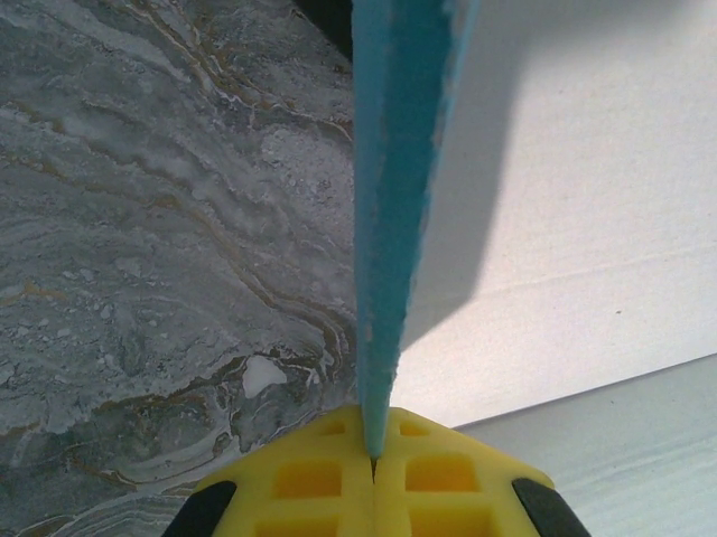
> how far the spot at [66, 269] from the spot at [362, 514]
Answer in m. Round it.
0.17
> For this photo, is the spot at [208, 310] or the spot at [362, 514] closer to the camera?
spot at [362, 514]
> What is the distance between the camera and the spot at [481, 399] (m)? Round it.
0.12
